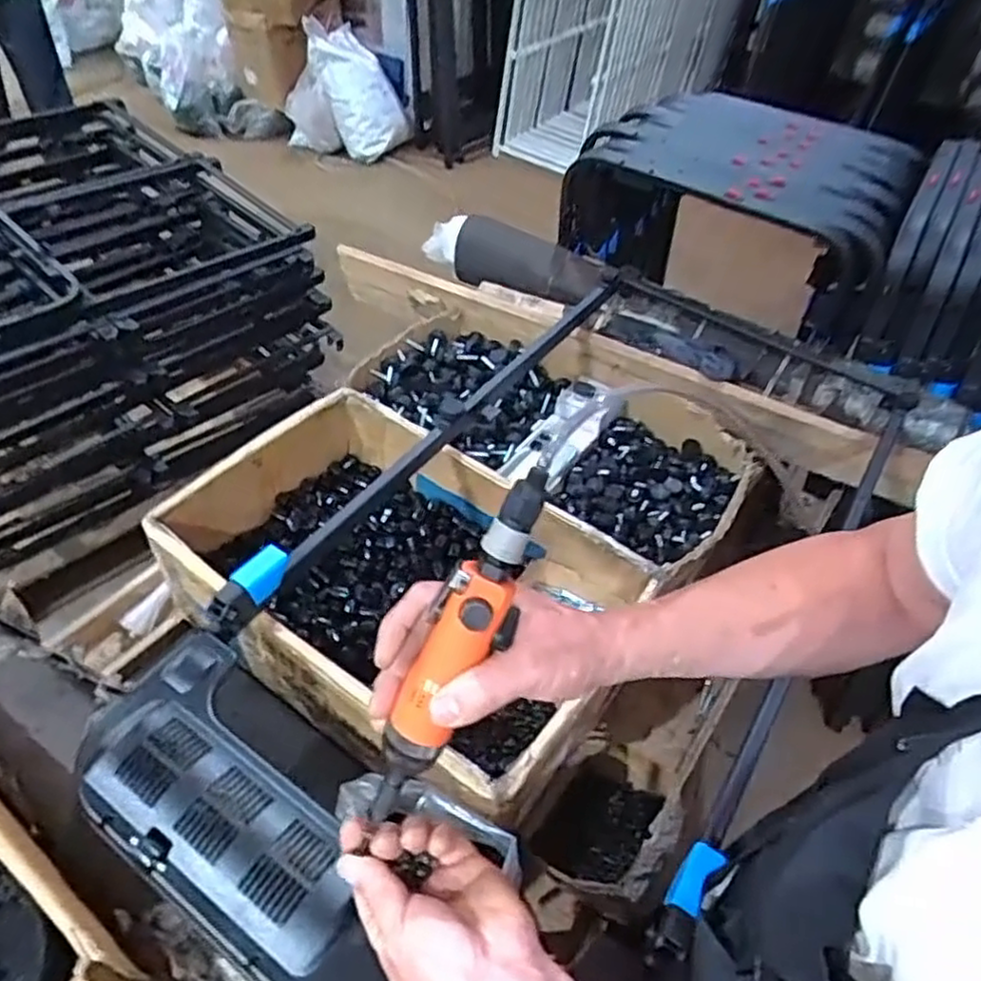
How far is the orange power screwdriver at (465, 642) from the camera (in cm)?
45.0
